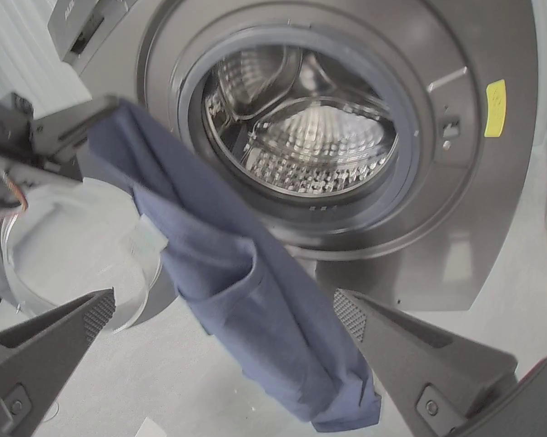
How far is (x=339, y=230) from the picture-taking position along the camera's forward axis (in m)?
0.381

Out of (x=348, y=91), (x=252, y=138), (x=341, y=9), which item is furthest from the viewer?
(x=252, y=138)

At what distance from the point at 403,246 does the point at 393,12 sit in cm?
30.8

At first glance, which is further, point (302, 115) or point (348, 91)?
point (302, 115)

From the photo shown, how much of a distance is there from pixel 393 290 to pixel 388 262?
107mm

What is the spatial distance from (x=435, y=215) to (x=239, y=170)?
0.328 metres

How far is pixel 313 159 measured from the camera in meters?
0.595

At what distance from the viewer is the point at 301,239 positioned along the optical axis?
43.5 centimetres

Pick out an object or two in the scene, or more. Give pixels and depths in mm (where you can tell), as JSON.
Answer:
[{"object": "navy blue shirt", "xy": [236, 262]}, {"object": "steel drum", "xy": [309, 134], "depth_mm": 581}]

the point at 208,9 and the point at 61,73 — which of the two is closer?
the point at 208,9

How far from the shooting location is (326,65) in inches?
17.08

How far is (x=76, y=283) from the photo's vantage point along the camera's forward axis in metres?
0.356

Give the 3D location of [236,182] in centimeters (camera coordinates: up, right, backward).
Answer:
(6.6, -6.8, -43.2)

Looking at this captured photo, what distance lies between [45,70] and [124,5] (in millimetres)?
1479

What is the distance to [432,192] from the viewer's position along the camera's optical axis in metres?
0.272

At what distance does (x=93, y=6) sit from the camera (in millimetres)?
160

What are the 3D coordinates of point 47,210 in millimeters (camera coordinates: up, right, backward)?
(-3, -353, -270)

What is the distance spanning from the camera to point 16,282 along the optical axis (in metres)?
0.282
